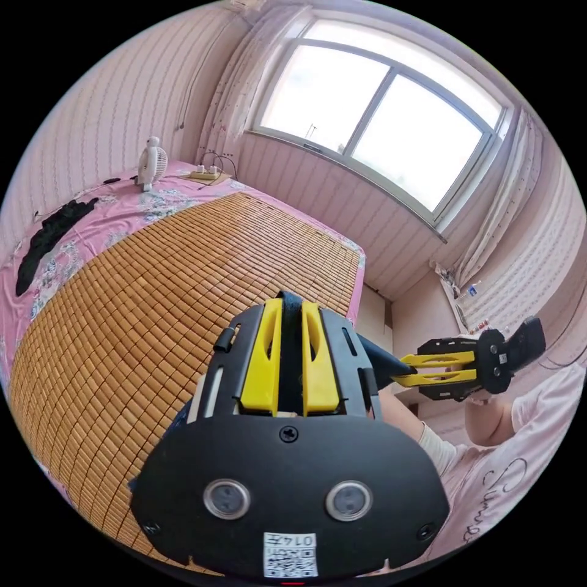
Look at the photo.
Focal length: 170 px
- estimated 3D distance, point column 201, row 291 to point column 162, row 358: 20.9 cm
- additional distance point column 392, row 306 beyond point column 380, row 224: 46.2 cm
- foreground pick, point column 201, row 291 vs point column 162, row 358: Point column 162, row 358
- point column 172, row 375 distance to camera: 29.6 cm
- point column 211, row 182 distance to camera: 91.8 cm
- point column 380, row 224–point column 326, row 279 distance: 138.7 cm
